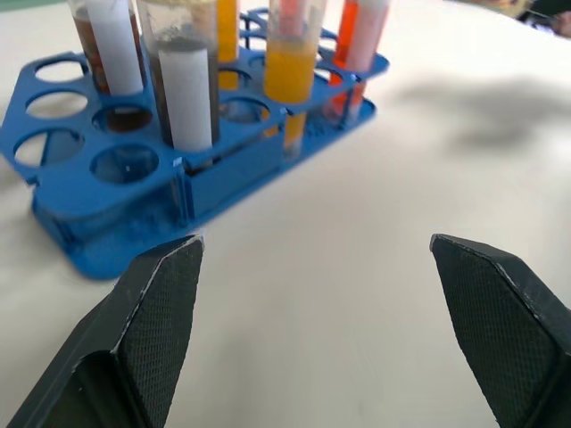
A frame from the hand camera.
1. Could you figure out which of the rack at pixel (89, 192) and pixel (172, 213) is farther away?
pixel (172, 213)
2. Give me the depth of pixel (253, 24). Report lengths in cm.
30.5
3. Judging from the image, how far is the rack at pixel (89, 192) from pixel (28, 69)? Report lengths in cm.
12.9
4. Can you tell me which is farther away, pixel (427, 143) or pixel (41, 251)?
pixel (427, 143)
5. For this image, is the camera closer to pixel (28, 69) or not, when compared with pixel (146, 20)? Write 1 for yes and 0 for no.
0
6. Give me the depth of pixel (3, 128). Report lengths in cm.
17.2
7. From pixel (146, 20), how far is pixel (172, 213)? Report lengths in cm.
9.5
